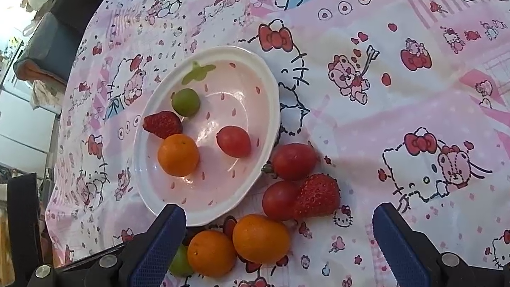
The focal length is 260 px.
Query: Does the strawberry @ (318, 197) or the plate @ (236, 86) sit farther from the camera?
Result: When the strawberry @ (318, 197) and the plate @ (236, 86) are compared by camera distance, the farther is the plate.
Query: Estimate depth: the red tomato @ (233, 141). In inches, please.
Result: In camera coordinates, the red tomato @ (233, 141) has a depth of 9.3 in.
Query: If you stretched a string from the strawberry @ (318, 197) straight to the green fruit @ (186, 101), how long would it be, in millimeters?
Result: The distance of the strawberry @ (318, 197) from the green fruit @ (186, 101) is about 192 mm.
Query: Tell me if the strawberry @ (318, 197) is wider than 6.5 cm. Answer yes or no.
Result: No
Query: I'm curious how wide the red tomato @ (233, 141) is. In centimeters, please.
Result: The estimated width of the red tomato @ (233, 141) is 3.2 cm.
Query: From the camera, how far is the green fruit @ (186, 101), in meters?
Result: The z-distance from the camera to the green fruit @ (186, 101) is 0.288 m.
